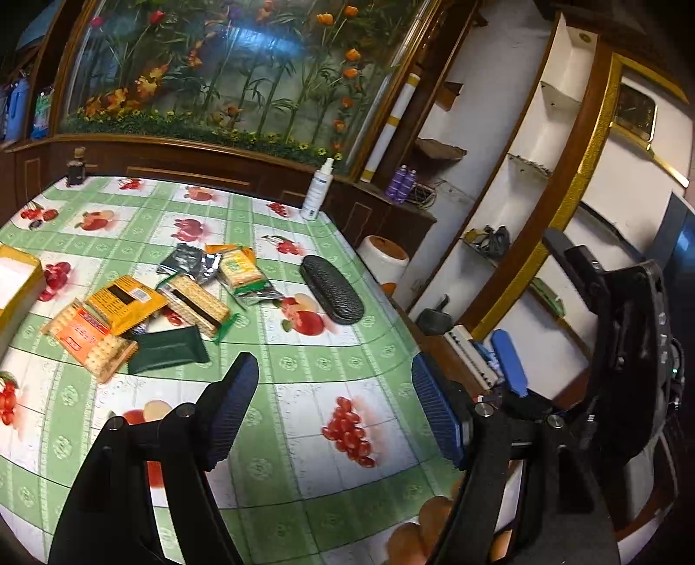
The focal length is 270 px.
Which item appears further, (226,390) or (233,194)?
(233,194)

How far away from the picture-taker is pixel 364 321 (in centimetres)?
43.2

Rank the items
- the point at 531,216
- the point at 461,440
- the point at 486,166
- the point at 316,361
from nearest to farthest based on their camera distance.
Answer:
the point at 461,440 → the point at 316,361 → the point at 531,216 → the point at 486,166

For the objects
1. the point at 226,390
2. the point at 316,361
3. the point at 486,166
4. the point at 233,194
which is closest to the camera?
the point at 226,390

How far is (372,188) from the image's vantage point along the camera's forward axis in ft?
5.19

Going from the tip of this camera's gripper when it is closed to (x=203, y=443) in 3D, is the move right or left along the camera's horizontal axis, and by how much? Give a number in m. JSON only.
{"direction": "left", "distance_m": 0.039}

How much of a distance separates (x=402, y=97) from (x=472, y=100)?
551mm

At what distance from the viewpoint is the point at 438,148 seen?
143.5 centimetres

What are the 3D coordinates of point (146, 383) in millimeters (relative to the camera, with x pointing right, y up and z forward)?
(-195, -102, 214)

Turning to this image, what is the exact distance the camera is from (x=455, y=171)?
1.54m

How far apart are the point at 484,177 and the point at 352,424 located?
1.61 meters

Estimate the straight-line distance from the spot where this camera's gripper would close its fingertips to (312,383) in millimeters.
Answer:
202

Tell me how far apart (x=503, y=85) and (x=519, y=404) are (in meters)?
1.94

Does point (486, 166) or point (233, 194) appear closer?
point (233, 194)

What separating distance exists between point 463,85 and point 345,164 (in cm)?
118.7

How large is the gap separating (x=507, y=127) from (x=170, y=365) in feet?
6.03

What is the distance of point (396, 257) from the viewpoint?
1377 millimetres

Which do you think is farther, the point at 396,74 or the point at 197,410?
the point at 396,74

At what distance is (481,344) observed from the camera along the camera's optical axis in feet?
3.96

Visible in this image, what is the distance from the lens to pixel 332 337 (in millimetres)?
394

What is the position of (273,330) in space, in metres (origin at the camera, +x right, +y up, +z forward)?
(-0.083, -0.062, 0.356)

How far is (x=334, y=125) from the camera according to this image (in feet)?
4.35

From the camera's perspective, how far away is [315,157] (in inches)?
54.02

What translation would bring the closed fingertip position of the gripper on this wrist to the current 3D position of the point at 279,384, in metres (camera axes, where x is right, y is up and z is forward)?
(-0.063, -0.080, 0.161)

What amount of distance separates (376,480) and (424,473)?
0.06 m

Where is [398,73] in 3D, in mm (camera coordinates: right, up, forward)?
(360, 1194, 1132)

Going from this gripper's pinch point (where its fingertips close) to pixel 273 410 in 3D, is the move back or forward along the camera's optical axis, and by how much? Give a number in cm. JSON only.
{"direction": "forward", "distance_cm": 13.1}
